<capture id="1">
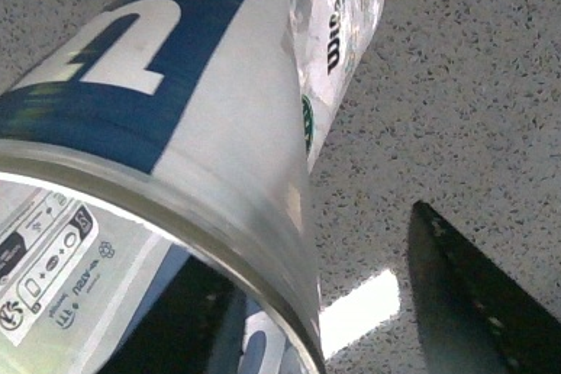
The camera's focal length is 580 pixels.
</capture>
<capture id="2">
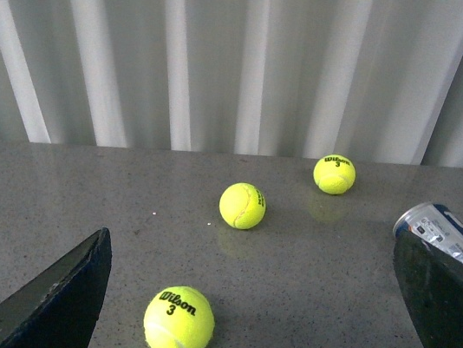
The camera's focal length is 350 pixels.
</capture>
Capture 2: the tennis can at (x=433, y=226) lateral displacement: right by 21 cm
